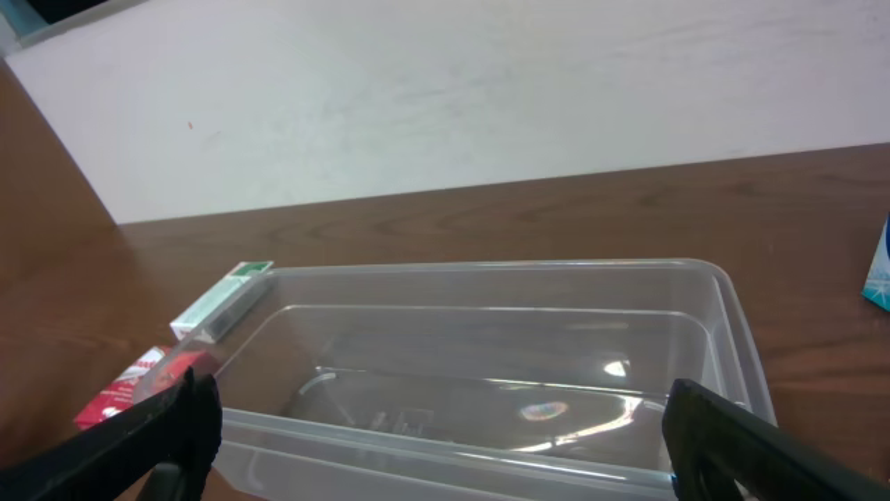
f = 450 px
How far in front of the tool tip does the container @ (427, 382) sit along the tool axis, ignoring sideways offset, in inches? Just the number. 7.7
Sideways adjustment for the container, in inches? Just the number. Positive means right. -0.4
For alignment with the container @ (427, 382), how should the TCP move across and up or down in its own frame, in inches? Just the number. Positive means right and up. (-0.4, -6.4)
